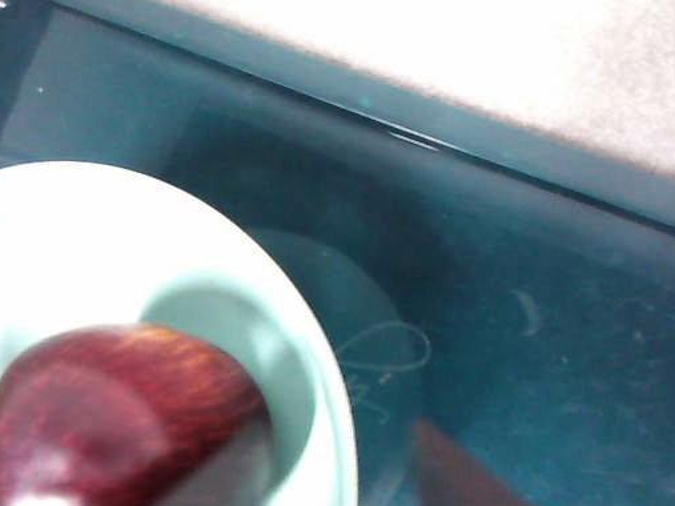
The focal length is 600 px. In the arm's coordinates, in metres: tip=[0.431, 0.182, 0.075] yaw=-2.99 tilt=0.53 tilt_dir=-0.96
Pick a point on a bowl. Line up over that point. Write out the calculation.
Bowl: at (28, 252)
Going straight down, the gripper lands at: (341, 440)
Offset right in the image ≈ -0.068 m
Offset up in the image ≈ 0.039 m
Image right, in the arm's axes = (cos(yaw), sin(yaw)) = (cos(-2.99), sin(-2.99)) = (-0.989, -0.151)
Image up, in the arm's axes = (-sin(yaw), cos(yaw)) = (0.151, -0.989)
Move = offset right · image right + offset up · image up = -0.068 · (-0.989, -0.151) + 0.039 · (0.151, -0.989) = (0.073, -0.028) m
New position = tip + move = (0.431, 0.182) + (0.073, -0.028) = (0.504, 0.154) m
Distance to move = √(0.073² + (-0.028)²) = 0.078 m
Lined up to begin with (within 0.02 m)? 0.078 ≥ 0.02, so no
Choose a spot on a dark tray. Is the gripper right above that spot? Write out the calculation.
Dark tray: at (510, 285)
Going straight down, the gripper lands at: (341, 440)
Offset right in the image ≈ 0.035 m
Offset up in the image ≈ 0.035 m
Image right, in the arm's axes = (cos(yaw), sin(yaw)) = (cos(-2.99), sin(-2.99)) = (-0.989, -0.151)
Image up, in the arm's axes = (-sin(yaw), cos(yaw)) = (0.151, -0.989)
Move = offset right · image right + offset up · image up = 0.035 · (-0.989, -0.151) + 0.035 · (0.151, -0.989) = (-0.029, -0.040) m
New position = tip + move = (0.431, 0.182) + (-0.029, -0.040) = (0.402, 0.142) m
Distance to move = √((-0.029)² + (-0.040)²) = 0.049 m
Lined up (within 0.02 m)? 0.049 ≥ 0.02, so no
